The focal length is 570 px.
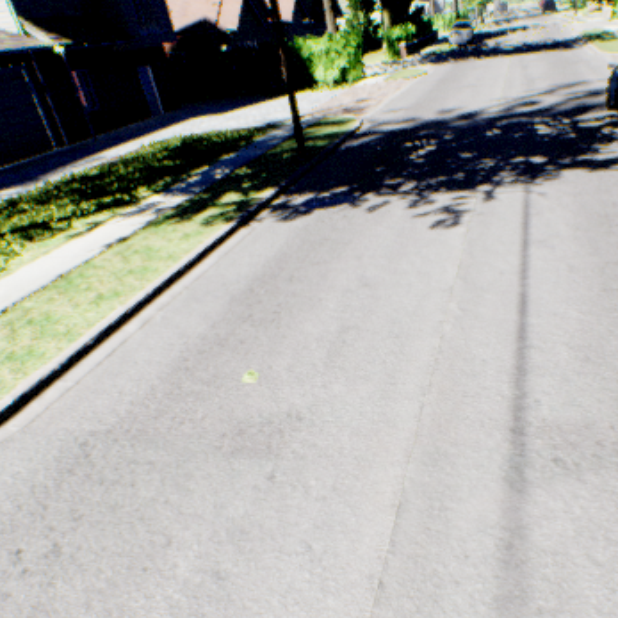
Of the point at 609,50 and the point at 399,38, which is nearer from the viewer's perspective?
the point at 609,50

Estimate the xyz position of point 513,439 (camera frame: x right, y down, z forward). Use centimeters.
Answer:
(169, 107, 440)

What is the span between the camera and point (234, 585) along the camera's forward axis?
364 cm

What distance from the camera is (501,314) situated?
6423mm

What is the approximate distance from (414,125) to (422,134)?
5.83 feet

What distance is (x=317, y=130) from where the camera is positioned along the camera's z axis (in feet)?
66.0

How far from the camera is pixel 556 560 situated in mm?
3241

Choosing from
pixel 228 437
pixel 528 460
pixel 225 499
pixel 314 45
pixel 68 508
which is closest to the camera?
pixel 528 460

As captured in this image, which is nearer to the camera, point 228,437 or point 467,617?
point 467,617

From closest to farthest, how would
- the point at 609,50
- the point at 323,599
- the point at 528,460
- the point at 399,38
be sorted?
1. the point at 323,599
2. the point at 528,460
3. the point at 609,50
4. the point at 399,38

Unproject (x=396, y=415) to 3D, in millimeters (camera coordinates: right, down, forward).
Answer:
(799, 977, 5017)

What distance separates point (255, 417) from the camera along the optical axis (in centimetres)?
546

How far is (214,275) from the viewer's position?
938 centimetres

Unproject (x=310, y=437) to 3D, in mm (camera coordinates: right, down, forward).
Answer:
(28, 1154, 4989)

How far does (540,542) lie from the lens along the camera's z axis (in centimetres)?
340

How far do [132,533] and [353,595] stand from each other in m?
1.87

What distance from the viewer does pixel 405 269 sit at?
26.8ft

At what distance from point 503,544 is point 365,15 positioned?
215 feet

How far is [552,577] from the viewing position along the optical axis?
3129 mm

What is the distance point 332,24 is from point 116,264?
28533 mm

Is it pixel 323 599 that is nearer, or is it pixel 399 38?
pixel 323 599

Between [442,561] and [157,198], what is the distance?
41.3 feet

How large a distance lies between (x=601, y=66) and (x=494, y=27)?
179ft
